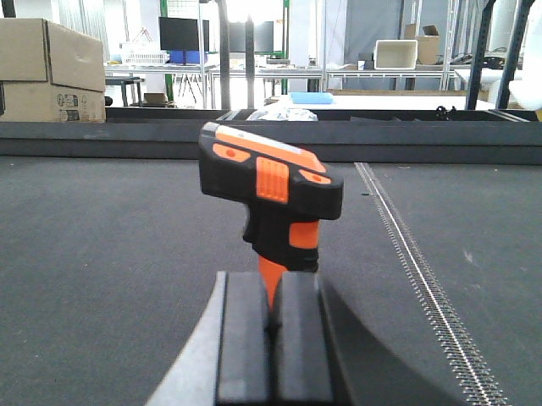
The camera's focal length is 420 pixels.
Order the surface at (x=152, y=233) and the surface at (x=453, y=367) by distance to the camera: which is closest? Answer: The surface at (x=453, y=367).
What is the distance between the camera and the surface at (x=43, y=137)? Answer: 0.924 m.
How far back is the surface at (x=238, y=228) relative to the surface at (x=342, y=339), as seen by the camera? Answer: 0.492 m.
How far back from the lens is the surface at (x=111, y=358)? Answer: 0.340 m.
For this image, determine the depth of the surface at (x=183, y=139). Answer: 0.909 m.
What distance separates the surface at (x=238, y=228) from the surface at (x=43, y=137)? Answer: 0.597 m.
